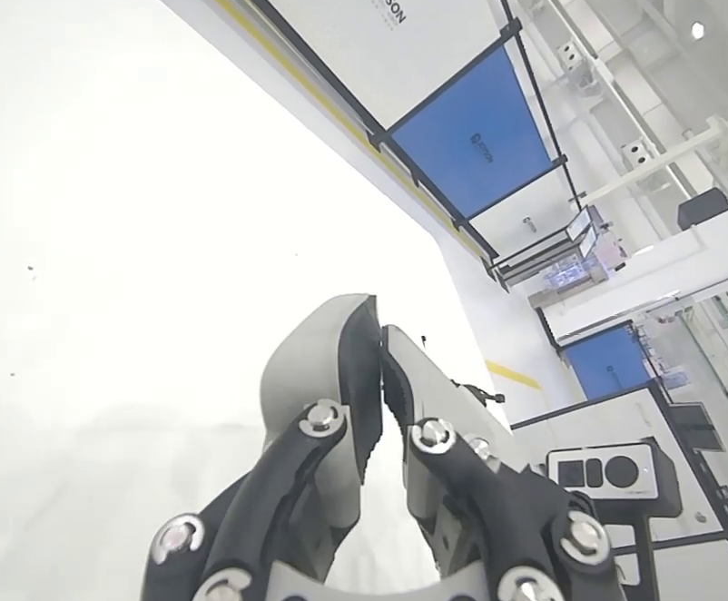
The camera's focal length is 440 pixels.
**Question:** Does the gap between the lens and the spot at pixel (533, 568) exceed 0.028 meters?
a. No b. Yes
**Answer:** b

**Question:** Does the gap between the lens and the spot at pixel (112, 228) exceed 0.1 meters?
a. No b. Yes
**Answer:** b

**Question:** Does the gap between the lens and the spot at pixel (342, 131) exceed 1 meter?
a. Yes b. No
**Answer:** a

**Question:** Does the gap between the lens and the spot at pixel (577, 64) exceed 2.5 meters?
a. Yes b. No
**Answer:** a

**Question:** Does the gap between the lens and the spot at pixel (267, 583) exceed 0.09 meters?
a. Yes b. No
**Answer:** b

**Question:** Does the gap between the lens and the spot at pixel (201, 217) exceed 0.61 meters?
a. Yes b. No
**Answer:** b

